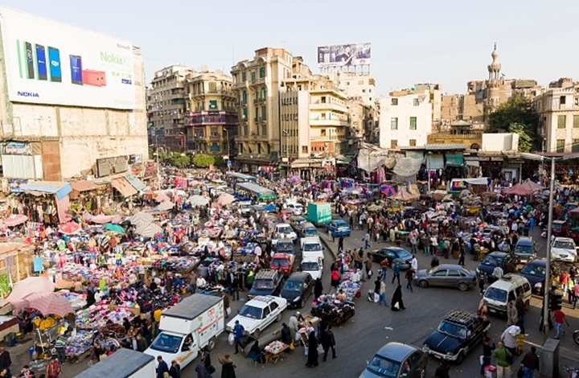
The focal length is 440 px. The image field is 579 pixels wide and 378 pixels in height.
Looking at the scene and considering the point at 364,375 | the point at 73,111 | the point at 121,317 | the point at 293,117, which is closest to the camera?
the point at 364,375

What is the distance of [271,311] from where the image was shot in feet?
50.9

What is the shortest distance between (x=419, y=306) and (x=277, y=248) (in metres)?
8.49

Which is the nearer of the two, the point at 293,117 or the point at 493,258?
the point at 493,258

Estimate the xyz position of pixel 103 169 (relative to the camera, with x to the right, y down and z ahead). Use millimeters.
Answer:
(-18192, -1925, 43000)

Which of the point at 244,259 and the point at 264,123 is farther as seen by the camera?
the point at 264,123

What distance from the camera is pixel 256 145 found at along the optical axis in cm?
6769

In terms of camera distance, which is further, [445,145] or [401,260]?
[445,145]

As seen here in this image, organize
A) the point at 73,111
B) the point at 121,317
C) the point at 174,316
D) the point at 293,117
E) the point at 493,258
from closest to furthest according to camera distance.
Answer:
the point at 174,316 < the point at 121,317 < the point at 493,258 < the point at 73,111 < the point at 293,117

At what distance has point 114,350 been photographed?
14.0 meters

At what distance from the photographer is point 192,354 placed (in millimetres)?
13211

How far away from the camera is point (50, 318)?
15.5 m

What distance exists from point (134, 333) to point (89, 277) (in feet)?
23.9

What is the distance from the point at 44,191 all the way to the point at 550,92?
49512mm

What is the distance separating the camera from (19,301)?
15.5m

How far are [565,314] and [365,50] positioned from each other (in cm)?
6650

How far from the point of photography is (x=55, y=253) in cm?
2362

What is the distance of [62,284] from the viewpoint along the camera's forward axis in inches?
767

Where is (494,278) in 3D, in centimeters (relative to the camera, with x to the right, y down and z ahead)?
(869, 381, 1869)

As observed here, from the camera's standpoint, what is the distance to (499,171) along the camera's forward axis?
1785 inches

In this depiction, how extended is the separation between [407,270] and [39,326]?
15.0 m

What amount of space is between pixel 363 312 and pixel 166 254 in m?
12.1

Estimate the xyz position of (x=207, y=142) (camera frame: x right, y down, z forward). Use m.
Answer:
(-14.46, -8.19, 77.94)
